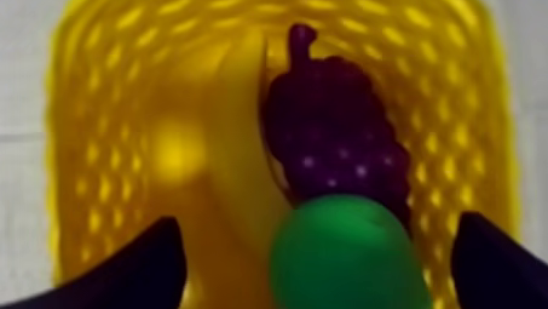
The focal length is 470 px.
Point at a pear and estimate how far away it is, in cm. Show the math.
Pixel: (347, 264)
Endpoints: (270, 262), (421, 271)
Span in pixels = sqrt((421 - 270)^2 + (271 - 262)^2) = 151 px
Real span: about 6.4 cm
Distance = focal length * real span / span in pixels = 470 * 6.4 / 151 = 19.9 cm
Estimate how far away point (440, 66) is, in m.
0.226
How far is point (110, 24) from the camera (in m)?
0.178
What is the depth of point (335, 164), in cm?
22.7
